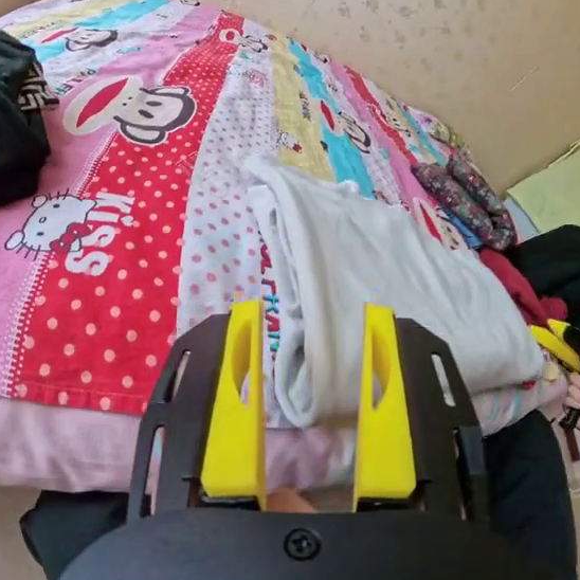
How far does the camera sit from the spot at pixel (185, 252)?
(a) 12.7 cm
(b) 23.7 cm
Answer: b
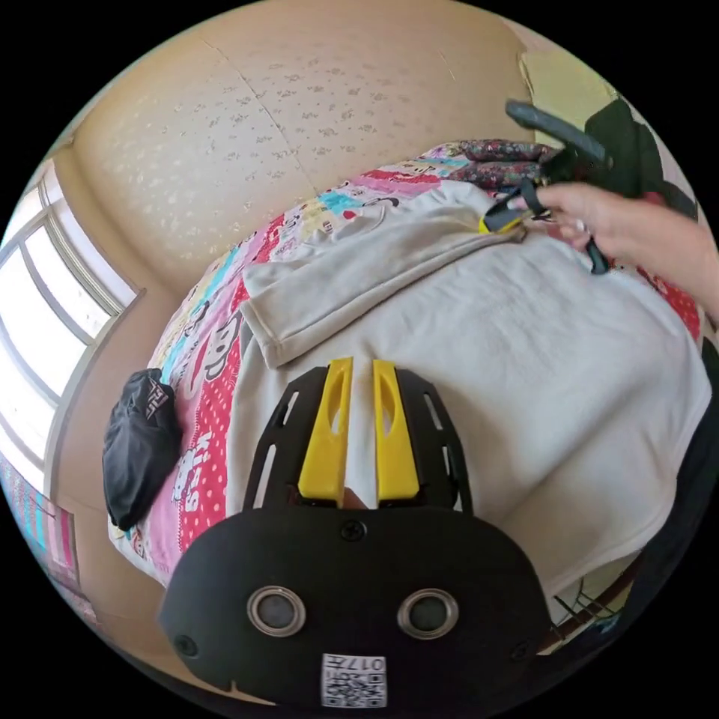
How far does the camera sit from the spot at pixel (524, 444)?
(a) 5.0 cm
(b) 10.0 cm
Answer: b
